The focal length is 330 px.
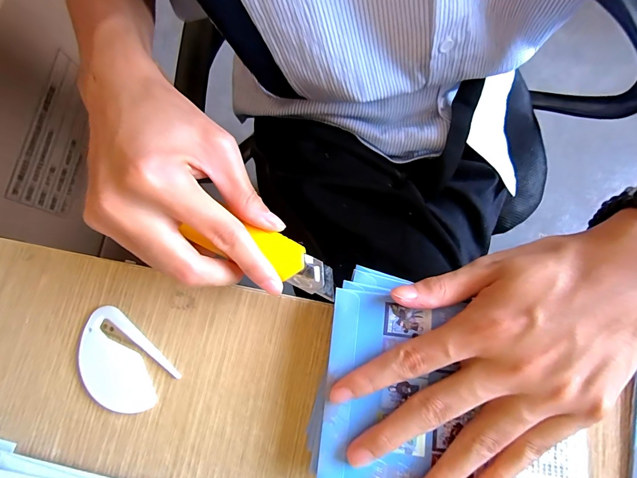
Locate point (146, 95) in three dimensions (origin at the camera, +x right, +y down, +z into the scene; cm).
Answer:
(-9.6, -8.0, 18.4)

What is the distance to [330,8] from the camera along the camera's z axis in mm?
250

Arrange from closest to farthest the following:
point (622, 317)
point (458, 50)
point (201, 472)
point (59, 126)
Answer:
point (622, 317) → point (201, 472) → point (458, 50) → point (59, 126)

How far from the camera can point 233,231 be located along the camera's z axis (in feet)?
0.593

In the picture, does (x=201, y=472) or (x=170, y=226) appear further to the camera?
(x=201, y=472)

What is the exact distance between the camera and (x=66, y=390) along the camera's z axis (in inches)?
8.49

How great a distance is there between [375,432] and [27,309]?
0.244m

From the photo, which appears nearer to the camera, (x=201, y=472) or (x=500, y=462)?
(x=500, y=462)

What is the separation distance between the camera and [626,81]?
3.358 feet

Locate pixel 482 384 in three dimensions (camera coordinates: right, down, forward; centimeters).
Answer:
(8.3, 7.4, 16.7)

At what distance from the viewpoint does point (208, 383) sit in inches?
8.38

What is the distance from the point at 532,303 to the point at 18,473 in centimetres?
30.1

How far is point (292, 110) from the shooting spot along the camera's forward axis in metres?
0.356

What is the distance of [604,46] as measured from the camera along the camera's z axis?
3.493 ft

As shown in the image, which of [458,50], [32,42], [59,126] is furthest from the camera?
[59,126]

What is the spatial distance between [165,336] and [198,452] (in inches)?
2.93

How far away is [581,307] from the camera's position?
16.3 centimetres

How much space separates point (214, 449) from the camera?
0.204m

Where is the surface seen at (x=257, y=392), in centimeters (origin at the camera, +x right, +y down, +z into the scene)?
(-3.9, 9.8, 21.0)

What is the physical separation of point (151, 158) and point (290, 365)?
146 millimetres

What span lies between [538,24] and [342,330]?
0.330 m

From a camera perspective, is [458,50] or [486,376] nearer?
[486,376]

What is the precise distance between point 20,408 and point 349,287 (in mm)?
228
